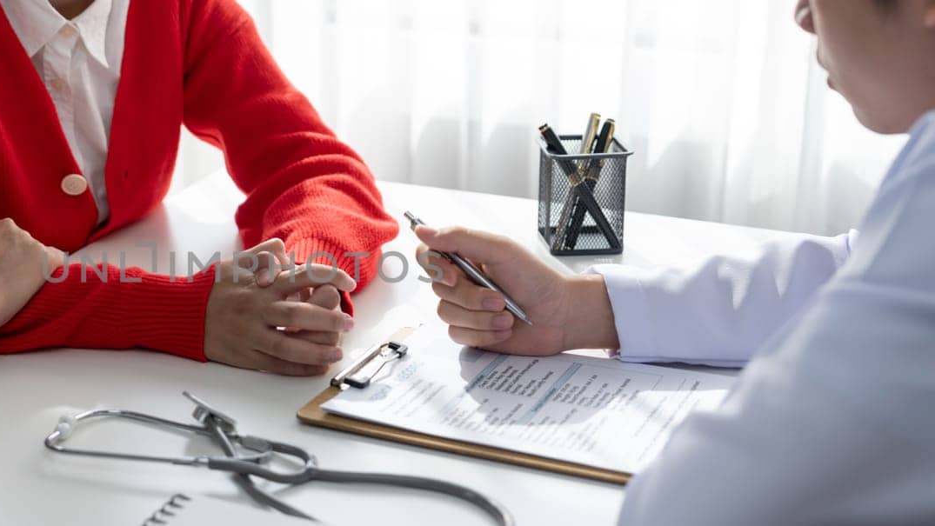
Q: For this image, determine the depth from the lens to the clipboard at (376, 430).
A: 1.305 m
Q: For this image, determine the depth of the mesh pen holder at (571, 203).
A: 1.643 m
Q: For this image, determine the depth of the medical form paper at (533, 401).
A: 1.344 m
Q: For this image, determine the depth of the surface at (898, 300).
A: 1.037 m
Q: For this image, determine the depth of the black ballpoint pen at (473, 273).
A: 1.438 m
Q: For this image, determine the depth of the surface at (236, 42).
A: 1.851 m
